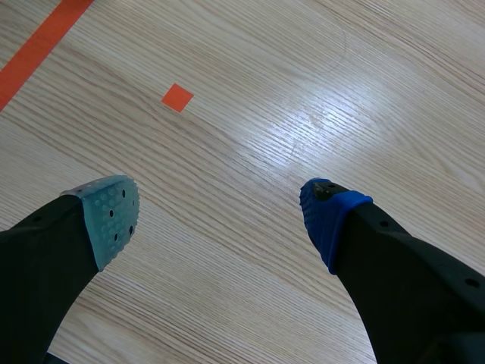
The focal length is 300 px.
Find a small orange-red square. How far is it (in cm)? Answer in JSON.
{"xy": [177, 98], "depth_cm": 25.4}
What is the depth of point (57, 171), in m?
0.227
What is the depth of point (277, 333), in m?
0.236
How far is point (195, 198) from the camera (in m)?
0.243
